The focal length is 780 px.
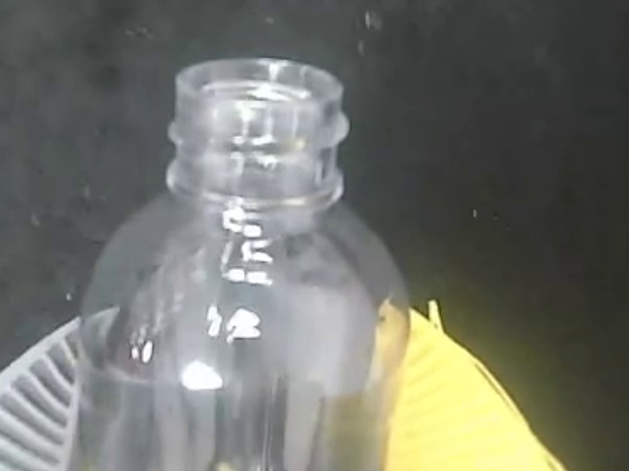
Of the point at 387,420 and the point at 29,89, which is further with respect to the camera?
the point at 29,89

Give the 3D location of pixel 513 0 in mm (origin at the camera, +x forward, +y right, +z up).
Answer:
(148, 37, 44)

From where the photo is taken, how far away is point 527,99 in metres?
0.154

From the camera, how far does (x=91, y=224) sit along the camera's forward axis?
15.1cm

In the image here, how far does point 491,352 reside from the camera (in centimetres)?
16.9

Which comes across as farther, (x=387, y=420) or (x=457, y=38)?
(x=457, y=38)

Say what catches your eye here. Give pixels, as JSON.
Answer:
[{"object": "clear uncapped bottle", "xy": [238, 331]}]

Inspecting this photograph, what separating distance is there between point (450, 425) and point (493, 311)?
68 millimetres

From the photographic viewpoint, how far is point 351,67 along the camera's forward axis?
148 millimetres

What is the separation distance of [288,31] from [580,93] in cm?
5.7

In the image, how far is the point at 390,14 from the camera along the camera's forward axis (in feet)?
0.478

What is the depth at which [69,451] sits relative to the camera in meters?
0.096

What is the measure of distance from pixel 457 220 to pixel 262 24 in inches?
2.17

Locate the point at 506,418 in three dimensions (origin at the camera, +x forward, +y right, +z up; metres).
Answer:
(0.103, 0.024, -0.023)

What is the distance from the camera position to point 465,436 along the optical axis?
0.101 meters

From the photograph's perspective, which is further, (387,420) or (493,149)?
(493,149)

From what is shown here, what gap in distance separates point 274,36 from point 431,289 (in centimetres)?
6.1

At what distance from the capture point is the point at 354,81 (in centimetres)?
14.9
